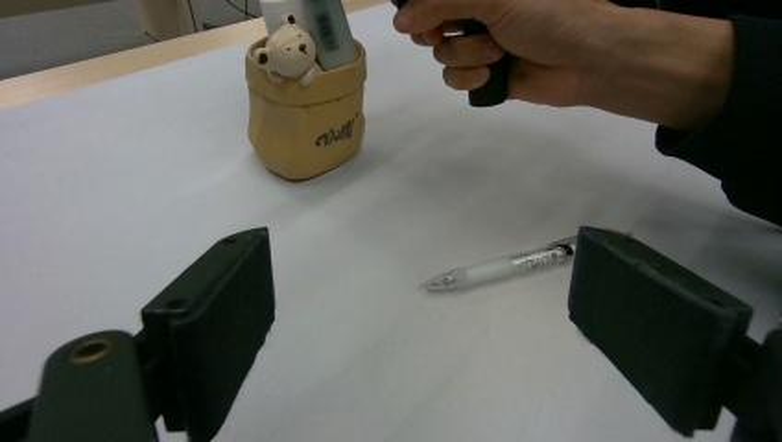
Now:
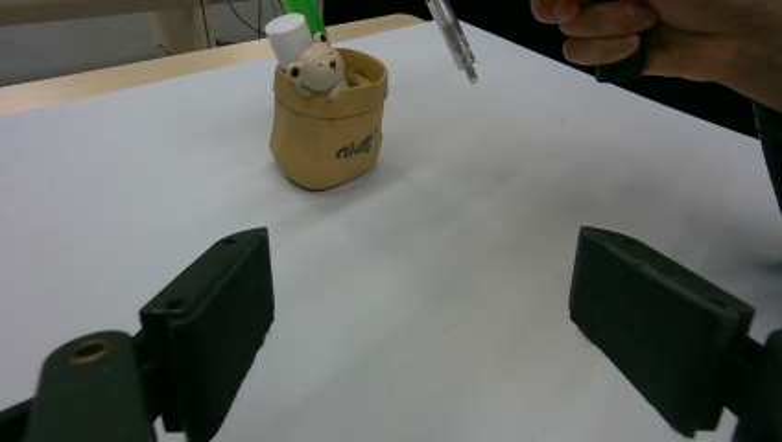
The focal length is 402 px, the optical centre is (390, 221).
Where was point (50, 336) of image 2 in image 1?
[26, 347]
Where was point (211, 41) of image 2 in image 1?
[197, 25]
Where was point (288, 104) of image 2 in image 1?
[261, 92]
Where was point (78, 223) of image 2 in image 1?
[53, 228]
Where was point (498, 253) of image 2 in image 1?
[489, 236]
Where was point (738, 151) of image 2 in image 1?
hidden
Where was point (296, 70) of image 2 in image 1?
[263, 57]
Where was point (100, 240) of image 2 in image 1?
[76, 244]
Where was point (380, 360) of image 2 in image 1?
[366, 355]
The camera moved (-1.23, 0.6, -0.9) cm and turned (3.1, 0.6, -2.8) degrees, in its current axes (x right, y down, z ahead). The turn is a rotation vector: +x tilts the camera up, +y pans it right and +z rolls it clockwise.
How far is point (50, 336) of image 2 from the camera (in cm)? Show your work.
Same point in image 1: (26, 347)
Lens distortion: small
Corrected for the turn = (26, 347) rotated by (-3.1, -0.6, 2.8) degrees = (5, 354)
Disparity in x = 5 - 50 = -45 px
Pixels from centre = 5 - 390 = -385 px
Depth = (focal length * move right - pixels from centre * move ahead) / disparity = (402 * (-1.23) - (-385) * (-0.9)) / (-45) = (-494.46 - 346.5) / (-45) = -840.96 / (-45) = 18.7 cm
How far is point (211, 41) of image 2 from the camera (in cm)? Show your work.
Same point in image 1: (197, 25)
Lens distortion: small
Corrected for the turn = (197, 25) rotated by (-3.1, -0.6, 2.8) degrees = (206, 41)
Disparity in x = 206 - 211 = -5 px, too small to triangulate
Depth by eye ~ 148.1 cm
